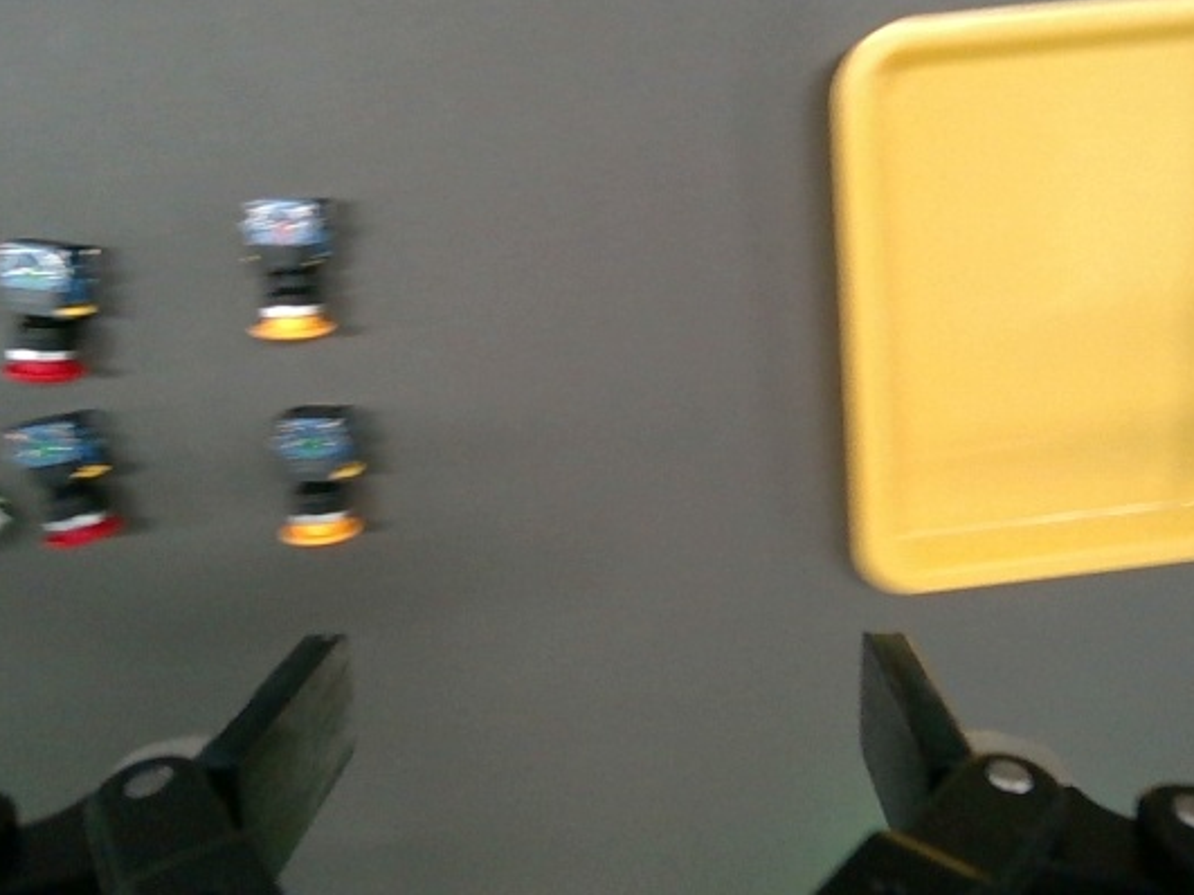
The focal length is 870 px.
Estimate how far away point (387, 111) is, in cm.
48.0
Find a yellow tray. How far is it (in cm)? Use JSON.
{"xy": [1078, 185], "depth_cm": 50.1}
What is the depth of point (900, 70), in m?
0.482
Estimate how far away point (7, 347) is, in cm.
50.5
